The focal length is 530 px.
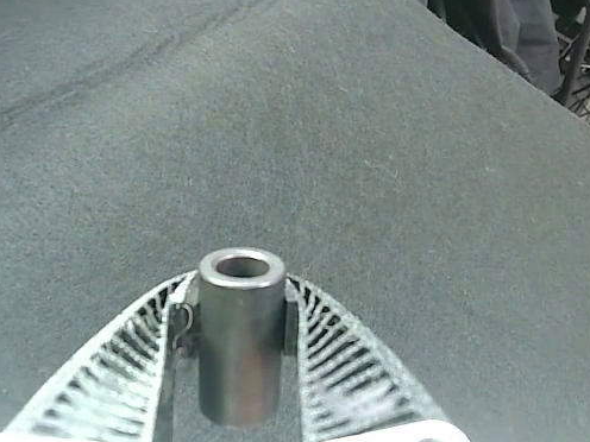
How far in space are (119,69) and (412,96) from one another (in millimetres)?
177

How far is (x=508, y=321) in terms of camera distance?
260 mm

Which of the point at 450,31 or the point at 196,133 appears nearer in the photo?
the point at 196,133

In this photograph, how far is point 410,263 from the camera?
26.3 centimetres

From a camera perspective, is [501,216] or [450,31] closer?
[501,216]

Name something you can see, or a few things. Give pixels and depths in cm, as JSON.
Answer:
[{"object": "dark sleeve", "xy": [239, 355], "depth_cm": 12.1}]

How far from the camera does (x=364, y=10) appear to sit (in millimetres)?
381

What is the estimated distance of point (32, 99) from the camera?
25.3 cm

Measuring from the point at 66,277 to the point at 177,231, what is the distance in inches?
1.96

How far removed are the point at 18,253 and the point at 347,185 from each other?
15.7 cm

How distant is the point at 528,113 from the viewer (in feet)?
1.19

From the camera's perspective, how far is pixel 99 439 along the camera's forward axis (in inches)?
3.21

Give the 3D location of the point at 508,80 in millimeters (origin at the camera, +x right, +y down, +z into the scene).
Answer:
(149, -99, 381)

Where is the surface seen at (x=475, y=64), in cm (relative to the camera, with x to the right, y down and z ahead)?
(12.6, -11.0, 38.1)

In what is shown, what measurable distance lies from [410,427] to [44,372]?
14.9 cm

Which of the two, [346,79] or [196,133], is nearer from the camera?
[196,133]

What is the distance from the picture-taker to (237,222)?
0.811ft

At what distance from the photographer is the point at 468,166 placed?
315 millimetres
